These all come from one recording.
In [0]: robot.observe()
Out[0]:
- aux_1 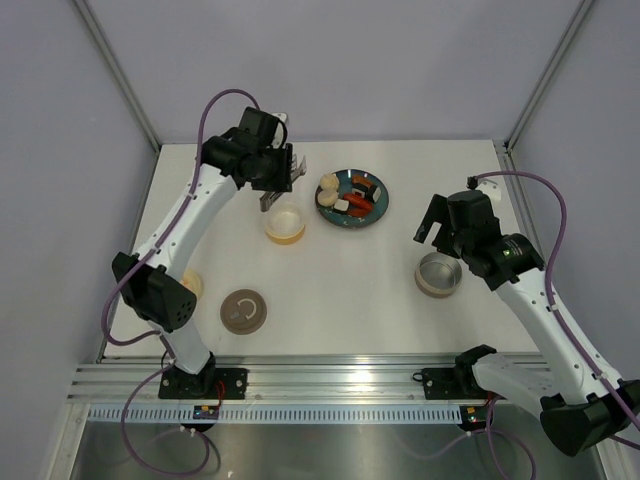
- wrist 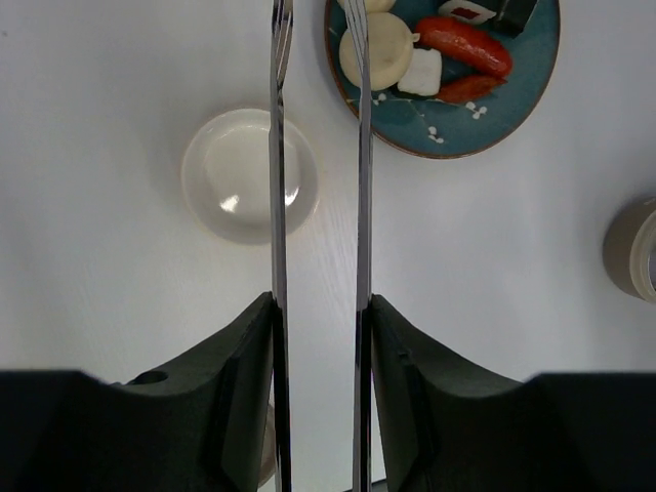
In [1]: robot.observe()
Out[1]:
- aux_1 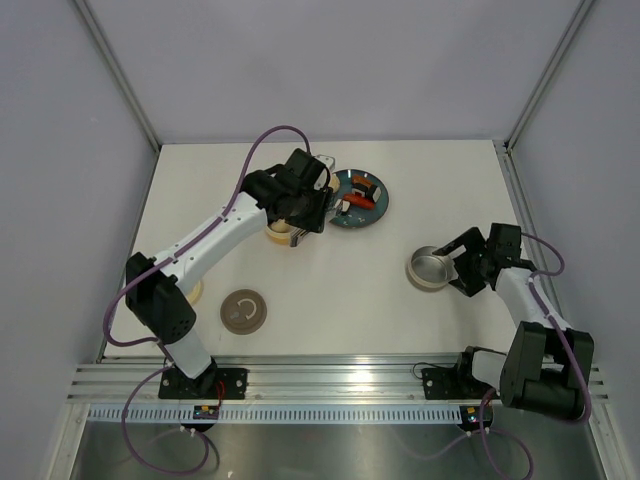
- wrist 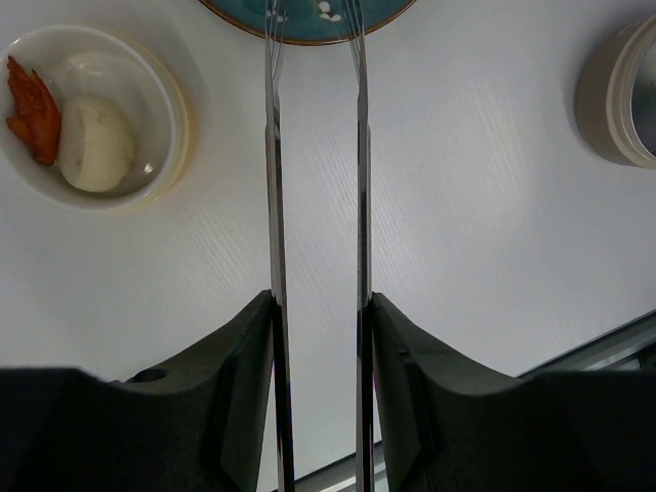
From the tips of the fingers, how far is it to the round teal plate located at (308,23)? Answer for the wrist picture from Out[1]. Something like 8.3 inches.
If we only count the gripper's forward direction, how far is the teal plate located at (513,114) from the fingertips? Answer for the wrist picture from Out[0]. About 10.0 inches along the axis.
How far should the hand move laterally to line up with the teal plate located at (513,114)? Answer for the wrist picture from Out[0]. About 6.7 inches to the right.
